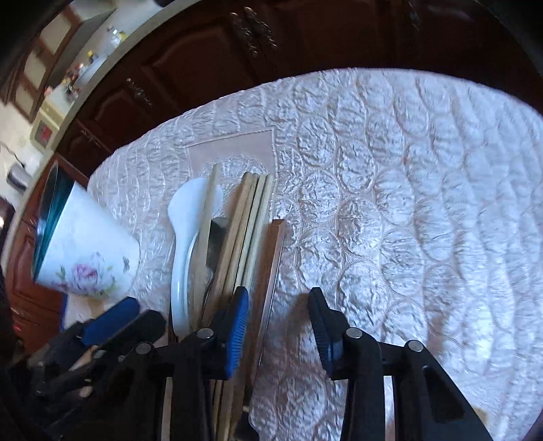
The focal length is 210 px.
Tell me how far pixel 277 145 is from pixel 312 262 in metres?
0.101

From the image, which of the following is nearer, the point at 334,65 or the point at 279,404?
the point at 279,404

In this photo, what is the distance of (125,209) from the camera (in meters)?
0.242

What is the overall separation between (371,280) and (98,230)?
0.232m

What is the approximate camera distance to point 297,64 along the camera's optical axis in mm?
409

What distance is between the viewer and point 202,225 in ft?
0.521

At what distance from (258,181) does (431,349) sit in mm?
172

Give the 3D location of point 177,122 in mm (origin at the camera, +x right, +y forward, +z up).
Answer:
(-111, 196, 138)

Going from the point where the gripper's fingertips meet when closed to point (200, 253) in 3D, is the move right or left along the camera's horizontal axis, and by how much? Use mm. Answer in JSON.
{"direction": "left", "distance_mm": 56}

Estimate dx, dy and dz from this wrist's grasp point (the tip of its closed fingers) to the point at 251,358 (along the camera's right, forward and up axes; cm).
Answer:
(-1.5, -1.3, -3.7)

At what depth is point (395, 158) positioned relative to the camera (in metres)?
0.130

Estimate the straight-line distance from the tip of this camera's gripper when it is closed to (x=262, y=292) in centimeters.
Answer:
1.0

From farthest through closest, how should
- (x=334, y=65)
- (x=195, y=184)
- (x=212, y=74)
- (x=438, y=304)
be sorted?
1. (x=212, y=74)
2. (x=334, y=65)
3. (x=195, y=184)
4. (x=438, y=304)

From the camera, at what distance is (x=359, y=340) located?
7.3 cm

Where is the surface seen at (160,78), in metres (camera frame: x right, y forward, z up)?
(-0.349, 0.423, 0.501)

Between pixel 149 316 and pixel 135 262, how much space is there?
0.129m

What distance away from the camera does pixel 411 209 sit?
12.1cm

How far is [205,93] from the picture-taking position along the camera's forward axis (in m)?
0.503

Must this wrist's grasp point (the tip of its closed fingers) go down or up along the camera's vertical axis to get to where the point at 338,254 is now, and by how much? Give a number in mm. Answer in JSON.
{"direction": "up", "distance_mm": 28}

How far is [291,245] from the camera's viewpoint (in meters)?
0.141

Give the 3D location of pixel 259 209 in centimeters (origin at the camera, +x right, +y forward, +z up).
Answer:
(-1.1, 15.8, 2.4)

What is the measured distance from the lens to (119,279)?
17.6cm

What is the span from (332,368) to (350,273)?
65 mm

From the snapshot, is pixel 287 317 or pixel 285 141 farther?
pixel 285 141

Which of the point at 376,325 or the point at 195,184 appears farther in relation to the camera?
the point at 195,184

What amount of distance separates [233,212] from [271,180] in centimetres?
4.1

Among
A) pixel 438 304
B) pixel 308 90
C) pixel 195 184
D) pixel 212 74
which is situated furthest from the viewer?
pixel 212 74
